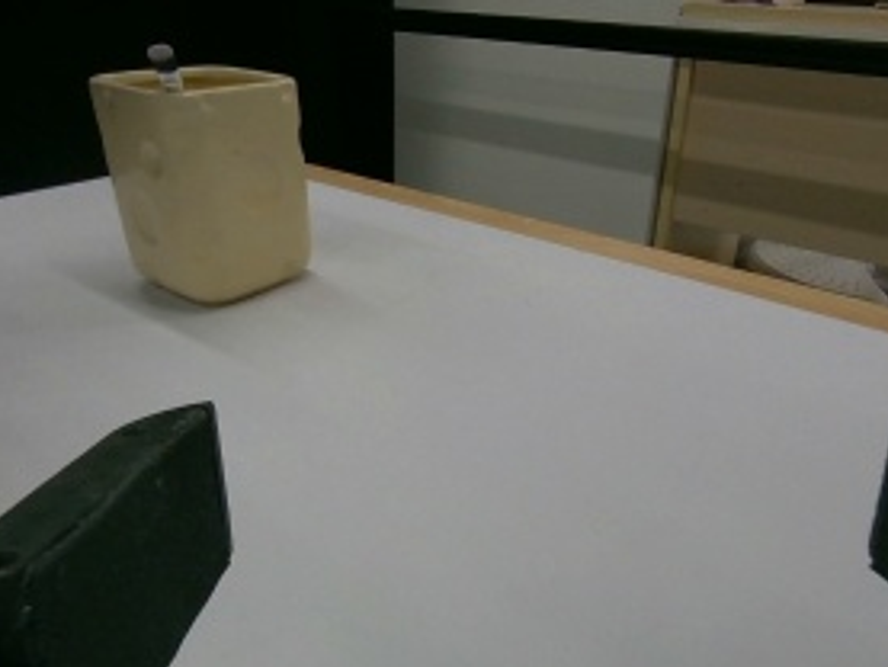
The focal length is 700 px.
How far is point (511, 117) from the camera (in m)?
1.614
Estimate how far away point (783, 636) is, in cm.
19.5
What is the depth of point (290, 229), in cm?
38.9
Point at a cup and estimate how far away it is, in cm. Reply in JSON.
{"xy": [209, 177], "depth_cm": 34.1}
